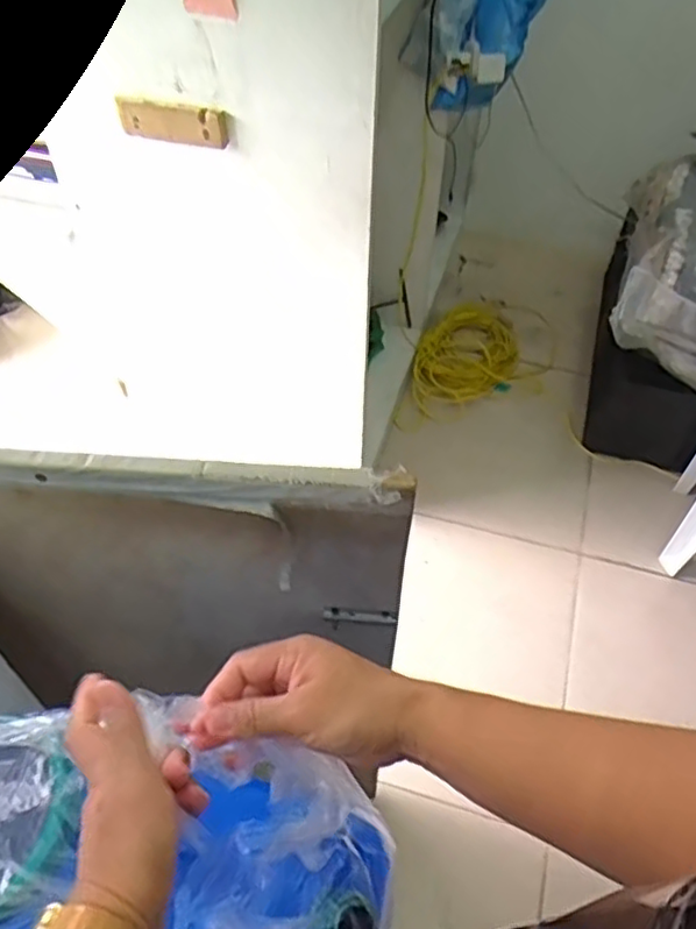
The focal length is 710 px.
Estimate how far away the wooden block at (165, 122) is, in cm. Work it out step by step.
Edge pixels: (118, 115), (229, 130)
Actual span: about 15.7 cm
Span in pixels = sqrt((229 - 118)^2 + (130 - 115)^2) = 112 px
Distance = focal length * actual span / span in pixels = 710 * 15.7 / 112 = 99.5 cm
